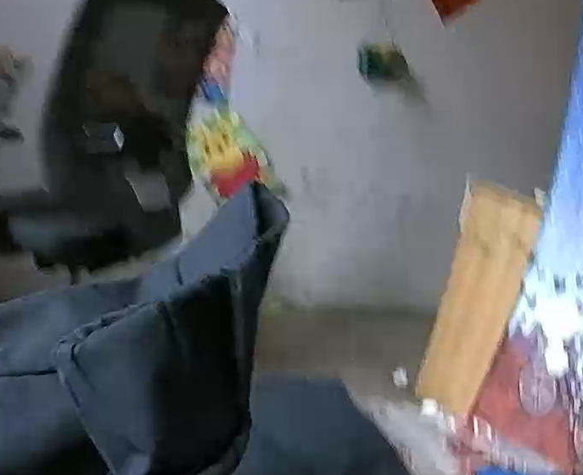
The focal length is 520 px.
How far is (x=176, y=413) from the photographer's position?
99mm

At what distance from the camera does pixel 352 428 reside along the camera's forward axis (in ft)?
1.321

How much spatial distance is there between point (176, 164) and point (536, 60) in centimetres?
221.6

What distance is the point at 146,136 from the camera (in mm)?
1008

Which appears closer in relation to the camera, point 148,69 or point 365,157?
point 148,69

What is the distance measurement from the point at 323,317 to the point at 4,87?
1.475 m

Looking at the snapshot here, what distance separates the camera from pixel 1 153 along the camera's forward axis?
152.5cm

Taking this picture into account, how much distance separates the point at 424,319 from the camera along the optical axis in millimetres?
2377

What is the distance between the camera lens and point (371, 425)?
41.6cm

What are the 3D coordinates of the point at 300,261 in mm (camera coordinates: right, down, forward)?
(38, 95, 2133)

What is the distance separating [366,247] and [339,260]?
140mm

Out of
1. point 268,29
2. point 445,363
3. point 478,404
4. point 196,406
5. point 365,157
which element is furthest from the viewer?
point 365,157

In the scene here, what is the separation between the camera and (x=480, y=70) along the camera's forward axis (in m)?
2.294

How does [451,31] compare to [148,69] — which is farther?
[451,31]

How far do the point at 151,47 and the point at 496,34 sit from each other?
1985 mm

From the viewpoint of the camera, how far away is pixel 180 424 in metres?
0.099

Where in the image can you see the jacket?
(176, 359)

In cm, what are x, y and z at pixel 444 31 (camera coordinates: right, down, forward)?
(72.3, -94.3, 216.5)
